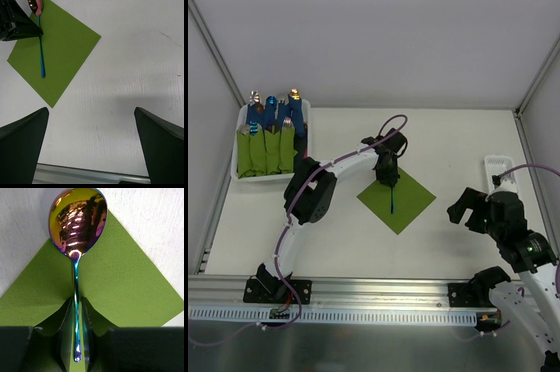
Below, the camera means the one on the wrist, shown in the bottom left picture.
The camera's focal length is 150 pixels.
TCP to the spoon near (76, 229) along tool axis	1.0 cm
